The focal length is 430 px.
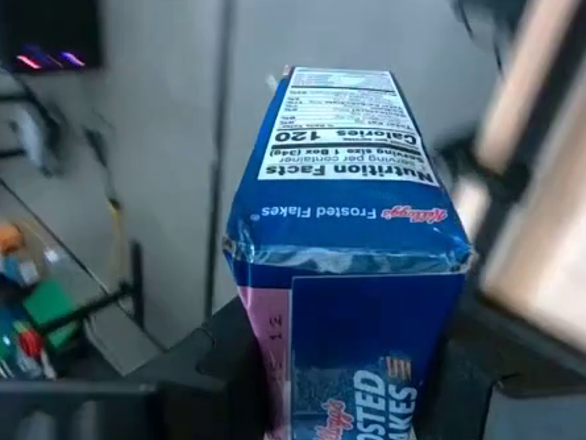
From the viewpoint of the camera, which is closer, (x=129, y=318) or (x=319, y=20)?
(x=319, y=20)

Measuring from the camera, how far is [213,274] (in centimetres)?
245.7

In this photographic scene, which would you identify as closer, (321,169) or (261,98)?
(321,169)

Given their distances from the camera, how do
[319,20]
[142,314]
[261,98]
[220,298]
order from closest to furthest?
[319,20]
[261,98]
[220,298]
[142,314]

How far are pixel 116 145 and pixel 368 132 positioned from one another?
2.947 metres

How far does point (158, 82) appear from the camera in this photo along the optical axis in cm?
219.6

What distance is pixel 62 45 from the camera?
7.752ft

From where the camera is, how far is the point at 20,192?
14.813 ft

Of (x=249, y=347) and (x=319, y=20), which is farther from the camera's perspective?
(x=319, y=20)

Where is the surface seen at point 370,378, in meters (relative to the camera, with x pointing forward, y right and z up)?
(0.074, 0.014, -0.028)

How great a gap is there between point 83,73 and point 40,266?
2607 mm

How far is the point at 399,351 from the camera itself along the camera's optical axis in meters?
0.070

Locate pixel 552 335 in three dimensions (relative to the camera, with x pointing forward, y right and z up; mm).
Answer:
(351, 217, -96)

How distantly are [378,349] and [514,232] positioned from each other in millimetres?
321

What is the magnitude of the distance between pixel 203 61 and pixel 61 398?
2035 millimetres

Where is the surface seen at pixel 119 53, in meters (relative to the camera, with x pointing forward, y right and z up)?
(2.378, -0.968, 0.929)

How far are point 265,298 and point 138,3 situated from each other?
242.0cm

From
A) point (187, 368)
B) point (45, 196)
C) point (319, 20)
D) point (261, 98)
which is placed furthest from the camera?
point (45, 196)

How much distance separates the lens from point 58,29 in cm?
229.6

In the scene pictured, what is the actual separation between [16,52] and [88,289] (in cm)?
229.2

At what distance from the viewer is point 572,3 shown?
26.4 cm

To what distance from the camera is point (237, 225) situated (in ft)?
0.216

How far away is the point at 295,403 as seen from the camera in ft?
0.260
